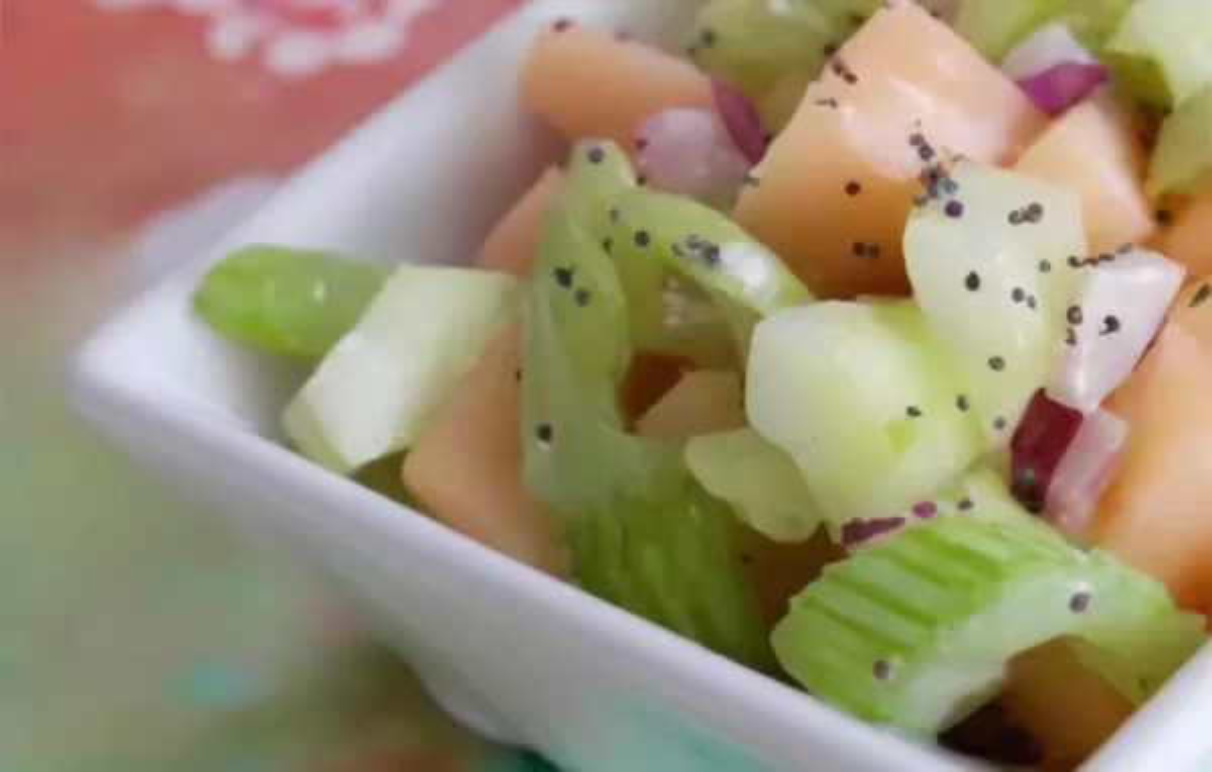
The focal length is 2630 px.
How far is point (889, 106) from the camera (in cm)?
17.8
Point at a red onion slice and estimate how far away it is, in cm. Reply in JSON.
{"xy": [1114, 324], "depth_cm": 16.3}
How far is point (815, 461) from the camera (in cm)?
15.8
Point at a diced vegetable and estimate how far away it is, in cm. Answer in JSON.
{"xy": [615, 467], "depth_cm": 16.9}
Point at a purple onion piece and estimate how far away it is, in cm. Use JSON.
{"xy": [1063, 85], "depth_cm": 18.1}
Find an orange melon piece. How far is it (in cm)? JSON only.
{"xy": [483, 461], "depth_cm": 17.5}
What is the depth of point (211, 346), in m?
0.186
